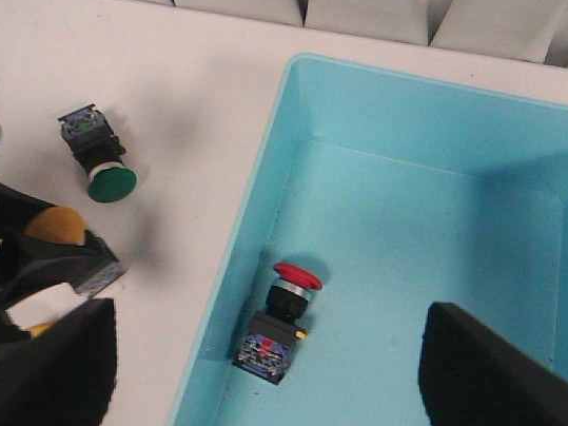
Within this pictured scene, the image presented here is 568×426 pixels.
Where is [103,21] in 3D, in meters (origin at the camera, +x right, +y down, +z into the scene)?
(-0.173, -0.184, 0.497)

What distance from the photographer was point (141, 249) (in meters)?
0.414

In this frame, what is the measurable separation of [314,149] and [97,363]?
352 millimetres

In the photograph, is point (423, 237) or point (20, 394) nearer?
point (20, 394)

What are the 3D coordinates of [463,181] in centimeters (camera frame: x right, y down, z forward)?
(14.5, -2.5, 42.7)

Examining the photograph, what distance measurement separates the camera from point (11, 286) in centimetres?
27.5

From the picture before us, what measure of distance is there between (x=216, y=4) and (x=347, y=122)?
0.184 m

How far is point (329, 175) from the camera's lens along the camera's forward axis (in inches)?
16.99

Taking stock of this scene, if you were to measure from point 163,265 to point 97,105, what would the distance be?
0.164m

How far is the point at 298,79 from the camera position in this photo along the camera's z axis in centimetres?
37.0

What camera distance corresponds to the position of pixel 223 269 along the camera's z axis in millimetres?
295

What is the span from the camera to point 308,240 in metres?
0.411

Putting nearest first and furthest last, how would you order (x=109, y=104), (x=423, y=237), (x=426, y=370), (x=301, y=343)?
(x=426, y=370) < (x=301, y=343) < (x=423, y=237) < (x=109, y=104)

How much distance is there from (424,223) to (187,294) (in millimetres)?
195

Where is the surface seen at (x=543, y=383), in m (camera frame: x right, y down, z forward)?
(0.042, 0.027, 0.085)

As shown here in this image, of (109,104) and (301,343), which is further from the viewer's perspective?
(109,104)

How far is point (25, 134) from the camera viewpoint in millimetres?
452

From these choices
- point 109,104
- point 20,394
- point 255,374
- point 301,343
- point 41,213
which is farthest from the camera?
point 109,104

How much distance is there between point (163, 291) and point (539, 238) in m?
0.293

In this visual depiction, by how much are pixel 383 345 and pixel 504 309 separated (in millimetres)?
94

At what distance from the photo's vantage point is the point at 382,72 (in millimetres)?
344

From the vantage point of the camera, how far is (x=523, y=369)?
0.293 ft

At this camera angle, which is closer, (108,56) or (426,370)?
(426,370)
